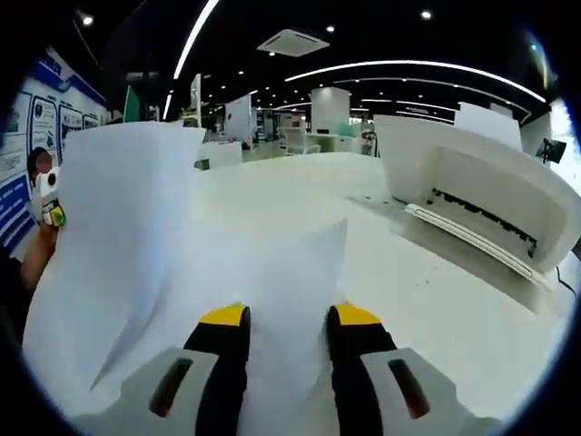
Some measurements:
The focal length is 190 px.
Query: Estimate how far from the lens the surface at (399, 257) is. A rough figure will do. Spell it out.
Result: seventeen centimetres
Query: Estimate how far from the lens the surface at (198, 87) is. A rough figure will do. Spell it out.
Result: two hundred fifty-two centimetres
Query: Estimate how far from the lens the surface at (438, 223) is. A rough figure will do. Spell it out.
Result: seventeen centimetres
Query: Estimate how far from the lens the surface at (268, 183) is. A rough figure will do. Spell it out.
Result: forty centimetres
Query: Estimate how far from the lens the surface at (377, 272) is. A rough figure will do. Spell it out.
Result: sixteen centimetres
Query: Estimate how far from the lens the surface at (274, 381) is. A rough figure will do. Spell it out.
Result: eight centimetres
Query: The surface at (212, 300) is how far from the camera? A rough figure will do. Spell it out.
Result: thirteen centimetres
Query: If I drew a straight line from the surface at (274, 381) to the surface at (198, 87), how long would it be? A rough figure will do. Spell it out.
Result: three hundred eighty-five centimetres
